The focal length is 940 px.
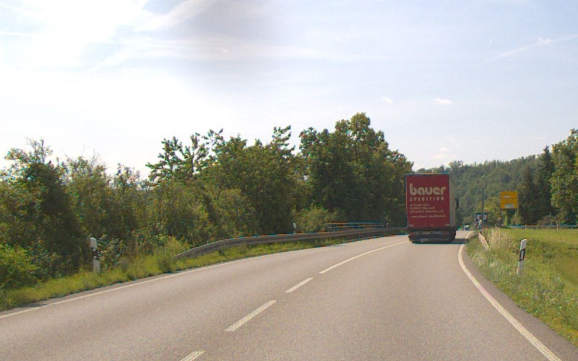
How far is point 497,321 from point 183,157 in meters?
46.2

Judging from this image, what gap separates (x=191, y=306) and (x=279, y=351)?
5.35 metres

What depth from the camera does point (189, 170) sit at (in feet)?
187

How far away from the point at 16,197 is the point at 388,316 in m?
16.5

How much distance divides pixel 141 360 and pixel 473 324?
5047 millimetres

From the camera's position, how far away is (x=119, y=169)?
113 ft

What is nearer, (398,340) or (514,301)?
(398,340)

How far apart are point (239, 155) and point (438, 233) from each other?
12.5 metres

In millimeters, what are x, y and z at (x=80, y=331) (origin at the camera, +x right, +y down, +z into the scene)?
(-2623, 1834, 12307)

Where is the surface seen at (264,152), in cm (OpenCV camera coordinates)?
(-141, -156, 5601)

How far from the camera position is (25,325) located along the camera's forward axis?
1339cm

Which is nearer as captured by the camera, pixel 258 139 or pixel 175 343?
pixel 175 343

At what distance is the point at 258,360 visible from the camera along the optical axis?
958 centimetres

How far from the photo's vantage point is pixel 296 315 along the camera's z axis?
13795 millimetres

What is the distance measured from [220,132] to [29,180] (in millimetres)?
29675

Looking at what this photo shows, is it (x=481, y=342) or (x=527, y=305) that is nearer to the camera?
(x=481, y=342)

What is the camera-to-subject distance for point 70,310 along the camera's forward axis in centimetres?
1531

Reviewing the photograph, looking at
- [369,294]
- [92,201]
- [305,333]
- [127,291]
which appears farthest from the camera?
[92,201]

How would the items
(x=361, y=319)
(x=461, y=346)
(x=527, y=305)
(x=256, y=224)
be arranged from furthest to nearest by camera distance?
(x=256, y=224) > (x=527, y=305) > (x=361, y=319) > (x=461, y=346)

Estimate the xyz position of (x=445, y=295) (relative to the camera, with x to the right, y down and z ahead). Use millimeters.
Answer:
(2908, 2030, 17316)

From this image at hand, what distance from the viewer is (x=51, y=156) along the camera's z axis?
28481 mm

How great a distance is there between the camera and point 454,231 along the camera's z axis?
212 feet

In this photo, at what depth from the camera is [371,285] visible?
1978 cm
